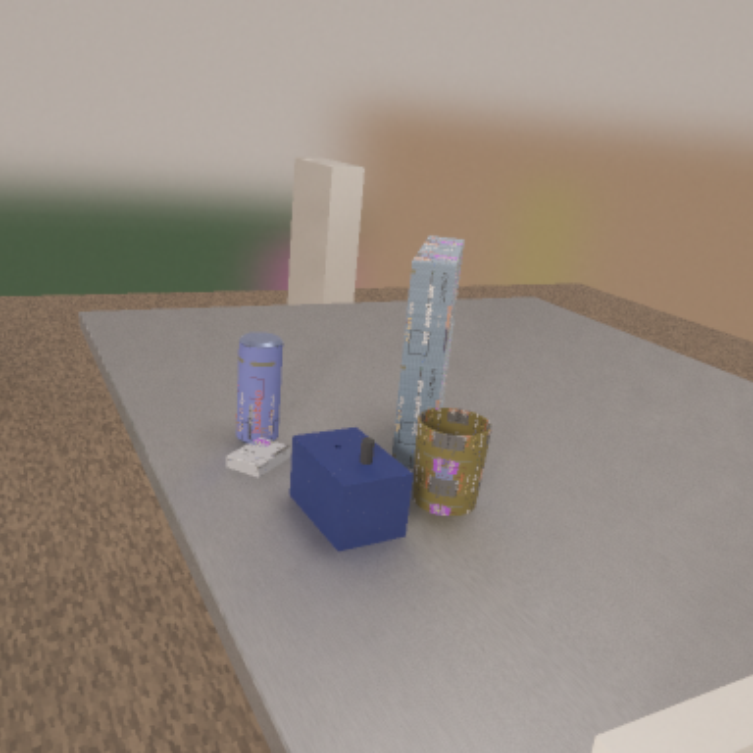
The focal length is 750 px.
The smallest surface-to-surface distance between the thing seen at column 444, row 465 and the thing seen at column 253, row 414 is 8 inches.
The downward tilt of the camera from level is 19 deg.
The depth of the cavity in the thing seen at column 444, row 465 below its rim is 4 inches.
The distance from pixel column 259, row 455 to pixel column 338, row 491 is 7 inches.
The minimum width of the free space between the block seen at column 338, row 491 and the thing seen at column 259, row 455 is 2 inches.
